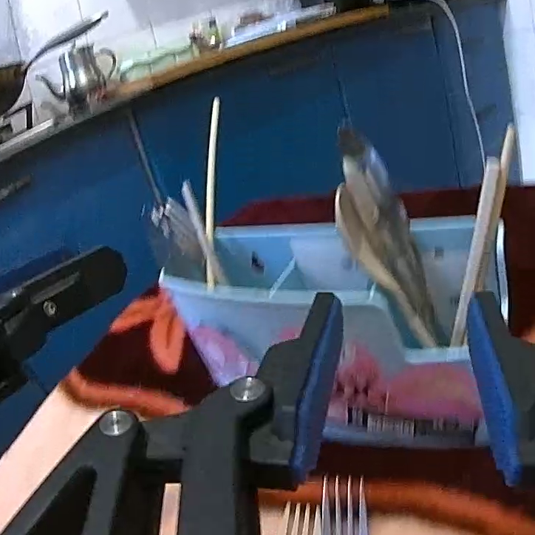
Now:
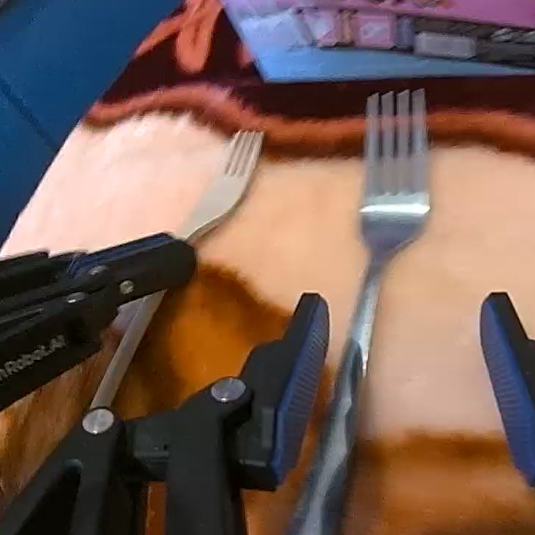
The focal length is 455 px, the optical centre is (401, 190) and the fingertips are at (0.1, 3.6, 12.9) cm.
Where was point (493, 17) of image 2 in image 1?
[431, 414]
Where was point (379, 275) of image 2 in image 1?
out of view
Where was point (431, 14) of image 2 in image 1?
[378, 411]
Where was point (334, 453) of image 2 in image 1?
out of view
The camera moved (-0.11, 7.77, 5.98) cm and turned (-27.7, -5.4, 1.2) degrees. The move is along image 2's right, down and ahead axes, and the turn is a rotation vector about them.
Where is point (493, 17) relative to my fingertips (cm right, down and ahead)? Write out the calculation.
In image 1: (431, 414)
Lens distortion: too large to triangulate
Depth by eye ~ 18.4 cm
Right of the camera ~ 4.0 cm
Down from the camera ~ -7.5 cm
Offset = (right, down, depth) - fingertips = (4.0, -7.5, 18.4) - (0.1, 3.6, 12.9) = (3.9, -11.1, 5.5) cm
Would the fingertips close on that exact spot? no
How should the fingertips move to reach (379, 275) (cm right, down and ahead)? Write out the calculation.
In image 1: out of view, so can't triangulate
Depth by eye ~ 15.4 cm
Right of the camera = (x - centre x) * depth / focal length = (379 - 401) * 15.4 / 455 = -0.7 cm
Down from the camera = (y - centre y) * depth / focal length = (275 - 190) * 15.4 / 455 = 2.9 cm
Offset = (right, down, depth) - fingertips = (-0.7, 2.9, 15.4) - (0.1, 3.6, 12.9) = (-0.8, -0.7, 2.5) cm
Would the fingertips close on that exact spot? no
